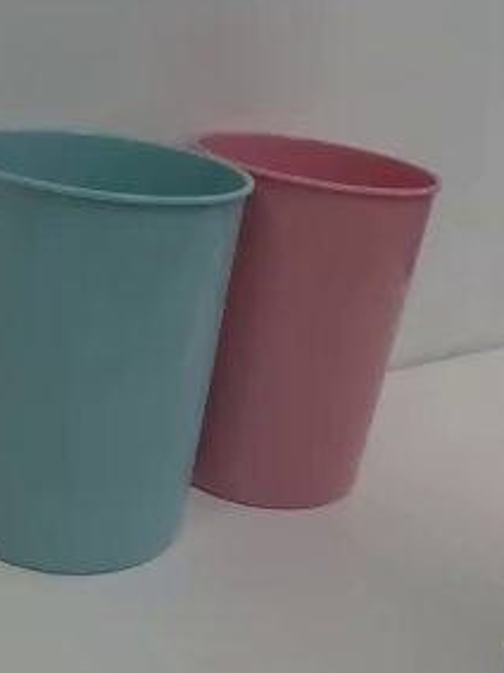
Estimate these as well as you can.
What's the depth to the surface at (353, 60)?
29 inches

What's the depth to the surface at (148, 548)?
22 inches

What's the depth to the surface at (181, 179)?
23 inches

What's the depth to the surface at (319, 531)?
25 inches

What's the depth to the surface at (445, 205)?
35 inches

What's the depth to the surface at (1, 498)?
20 inches

